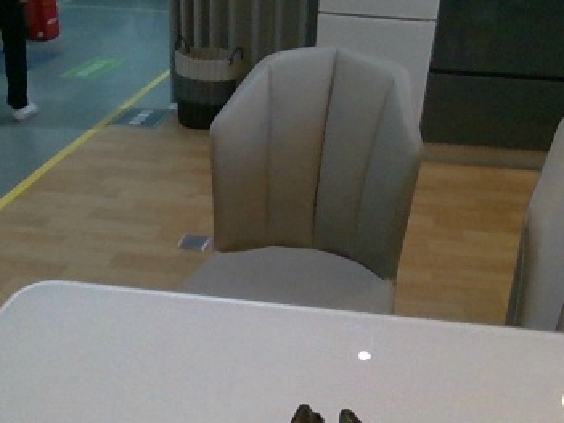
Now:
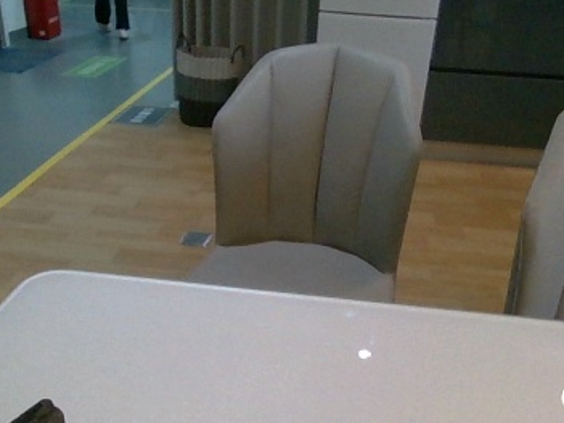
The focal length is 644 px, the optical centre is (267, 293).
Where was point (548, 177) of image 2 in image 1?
[551, 183]
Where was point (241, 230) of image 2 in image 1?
[240, 236]
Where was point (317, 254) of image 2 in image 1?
[316, 260]
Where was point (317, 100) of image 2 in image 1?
[316, 104]
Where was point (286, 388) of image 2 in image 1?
[284, 404]
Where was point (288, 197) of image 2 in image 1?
[287, 201]
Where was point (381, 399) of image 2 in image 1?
[381, 415]
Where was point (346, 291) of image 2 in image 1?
[345, 298]
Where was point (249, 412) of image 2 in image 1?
out of view
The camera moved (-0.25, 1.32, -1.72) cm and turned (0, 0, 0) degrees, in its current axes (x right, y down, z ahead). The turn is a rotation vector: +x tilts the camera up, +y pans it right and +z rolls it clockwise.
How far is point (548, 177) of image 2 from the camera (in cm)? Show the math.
Same point in image 1: (551, 183)
Lens distortion: small
Corrected for the turn = (551, 183) rotated by (0, 0, 0) degrees = (551, 183)
Shift in y = 183 - 177 = 6 px, too small to triangulate
Depth by eye: about 109.1 cm
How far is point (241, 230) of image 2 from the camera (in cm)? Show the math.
Same point in image 1: (240, 236)
Lens distortion: small
Corrected for the turn = (240, 236) rotated by (0, 0, 0) degrees = (240, 236)
Shift in y = 236 - 230 = 6 px, too small to triangulate
Depth by eye: about 157.6 cm
